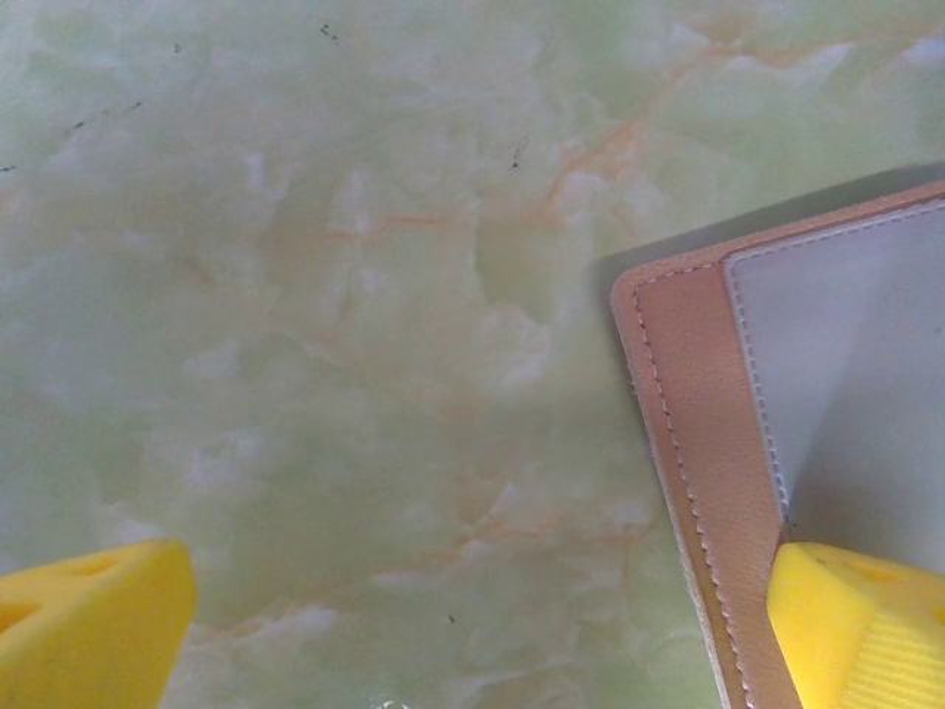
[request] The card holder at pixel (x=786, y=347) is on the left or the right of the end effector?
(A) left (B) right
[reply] B
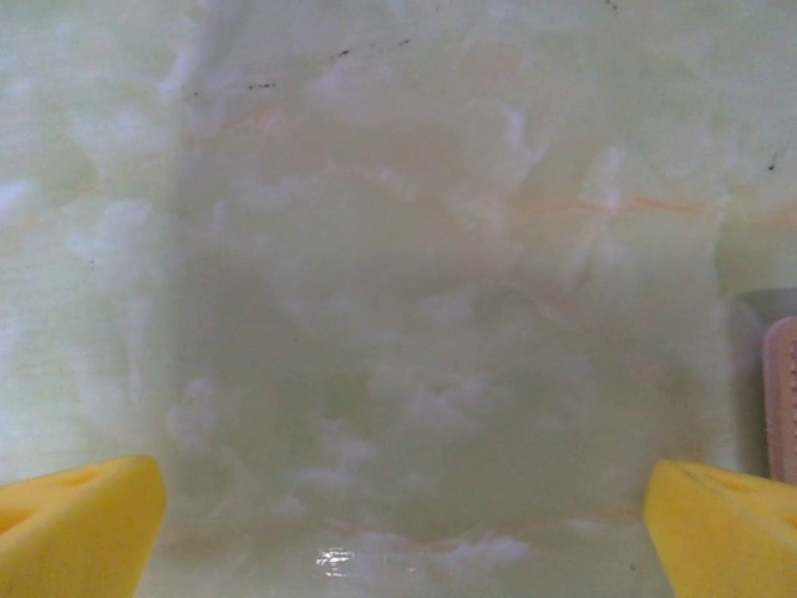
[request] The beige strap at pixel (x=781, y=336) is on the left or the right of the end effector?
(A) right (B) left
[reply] A
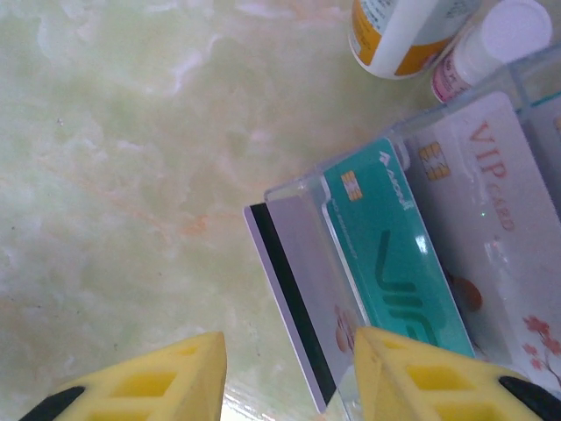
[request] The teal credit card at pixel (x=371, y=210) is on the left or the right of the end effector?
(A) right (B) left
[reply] A
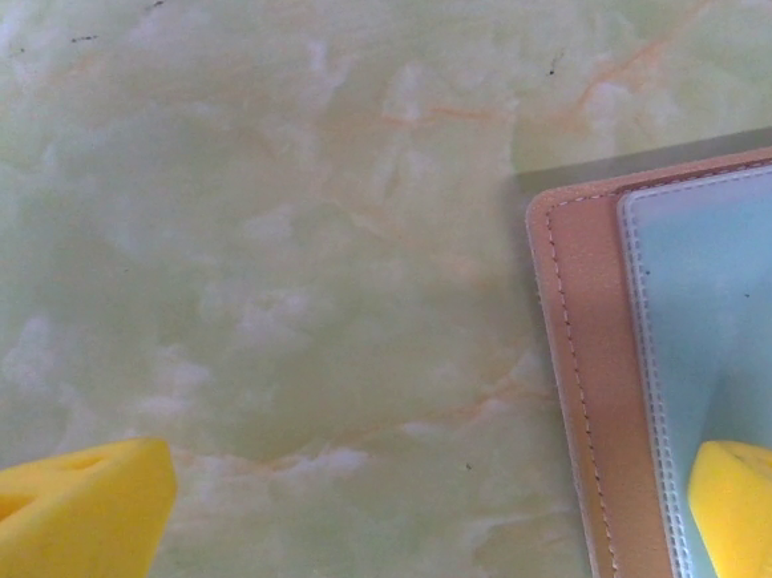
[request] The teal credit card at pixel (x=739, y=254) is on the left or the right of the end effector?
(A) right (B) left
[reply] A
